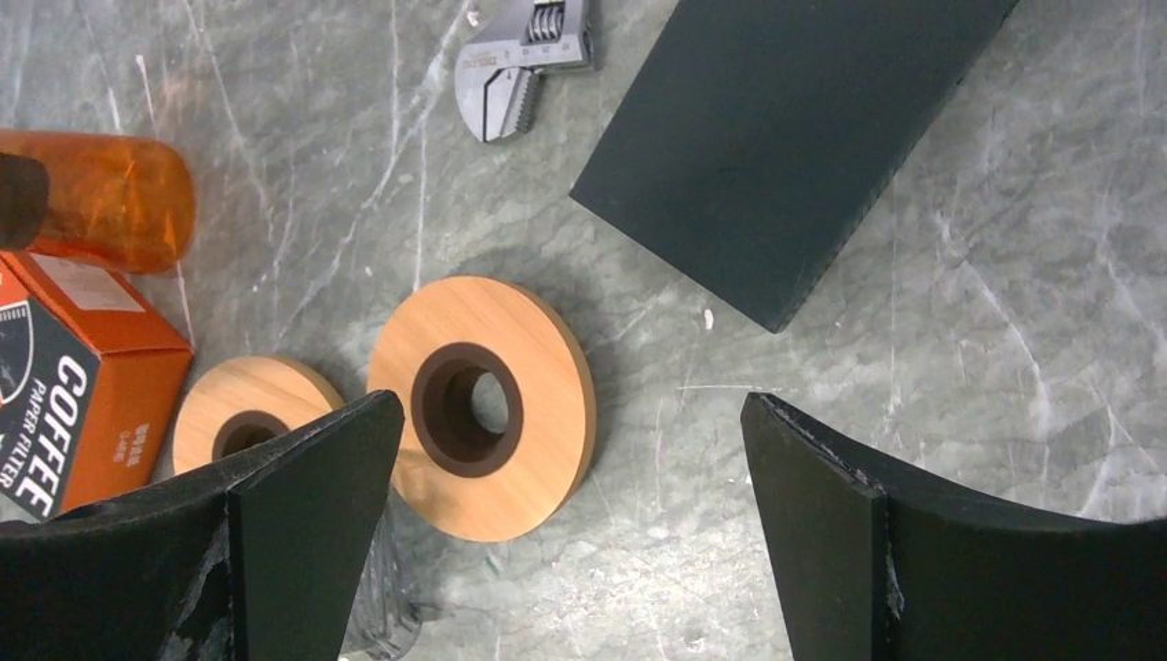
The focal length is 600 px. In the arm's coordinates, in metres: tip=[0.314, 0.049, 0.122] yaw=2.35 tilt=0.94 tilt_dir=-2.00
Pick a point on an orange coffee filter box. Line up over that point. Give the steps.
Orange coffee filter box: at (95, 357)
Going straight down, the gripper lands at: (699, 369)
Offset right in the picture ≈ -0.342 m
Offset up in the picture ≈ -0.001 m
Picture right, in the arm's axes = (cos(yaw), sin(yaw)) = (cos(2.35), sin(2.35)) = (-0.703, 0.711)
Picture up, in the arm's axes = (-sin(yaw), cos(yaw)) = (-0.711, -0.703)
Move = offset right × picture right + offset up × picture up = -0.342 × (-0.703, 0.711) + (-0.001) × (-0.711, -0.703) = (0.241, -0.242) m
Goal = tip + move = (0.314, 0.049) + (0.241, -0.242) = (0.555, -0.193) m
Length of the move = √(0.241² + (-0.242)²) = 0.342 m
Already lined up (within 0.02 m)? 0.342 ≥ 0.02, so no
